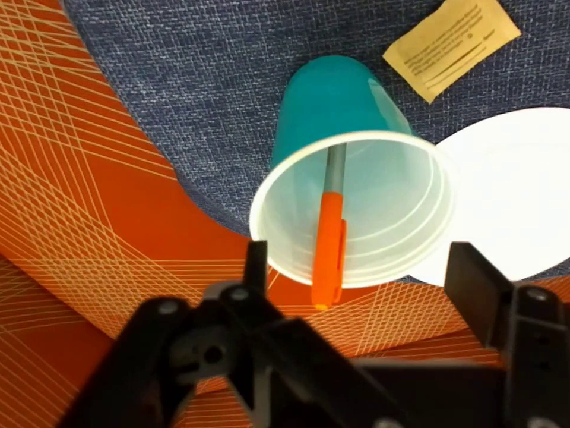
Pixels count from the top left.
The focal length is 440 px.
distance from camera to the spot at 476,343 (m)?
Close to 0.935 m.
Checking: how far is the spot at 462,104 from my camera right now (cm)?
Close to 29.8 cm.
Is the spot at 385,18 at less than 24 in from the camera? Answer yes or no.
yes
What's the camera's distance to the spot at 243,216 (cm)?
That's 34.8 cm.
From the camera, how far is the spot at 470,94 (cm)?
Estimated at 29.3 cm.
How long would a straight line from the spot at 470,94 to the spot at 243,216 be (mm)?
About 185 mm, straight-line.
